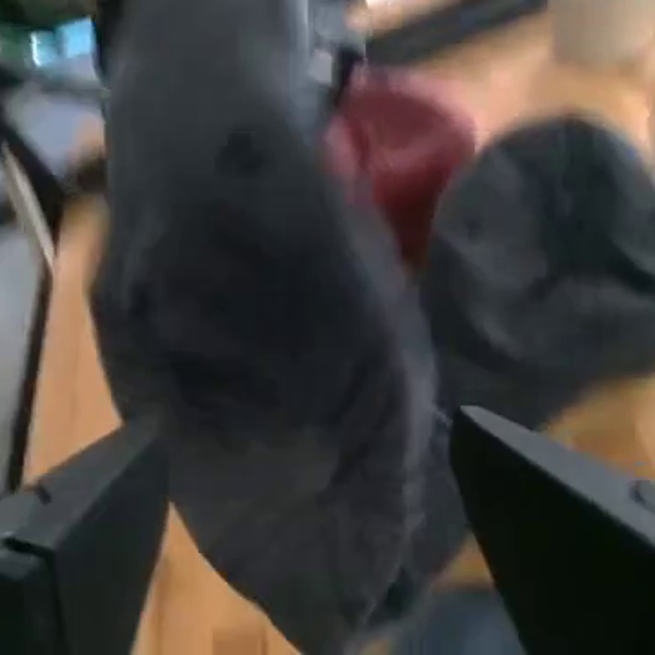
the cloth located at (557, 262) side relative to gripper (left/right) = right
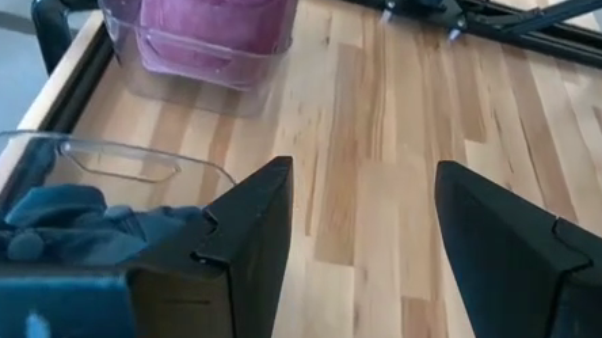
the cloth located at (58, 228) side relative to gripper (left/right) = left
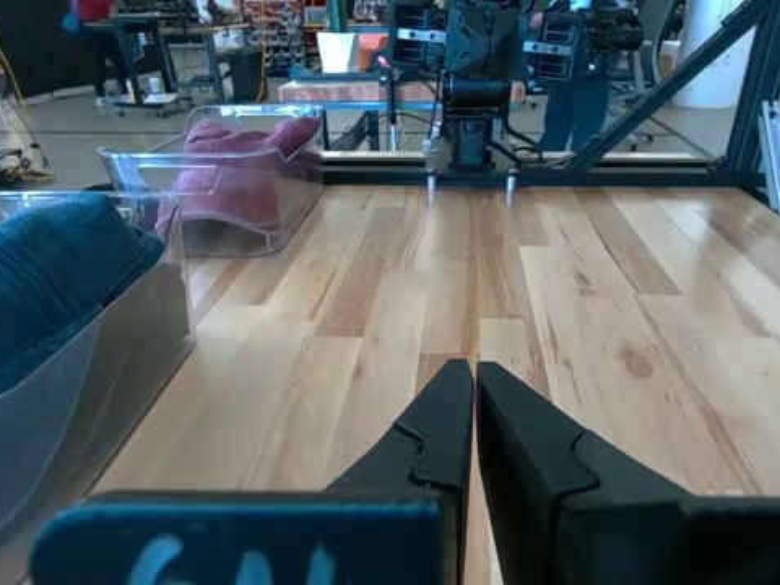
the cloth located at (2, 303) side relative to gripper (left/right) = left
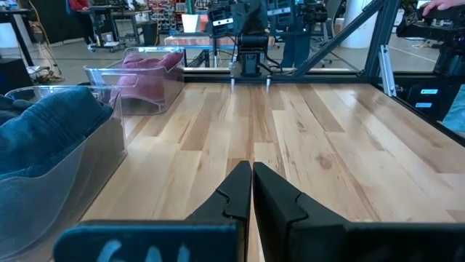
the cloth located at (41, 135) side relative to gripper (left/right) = left
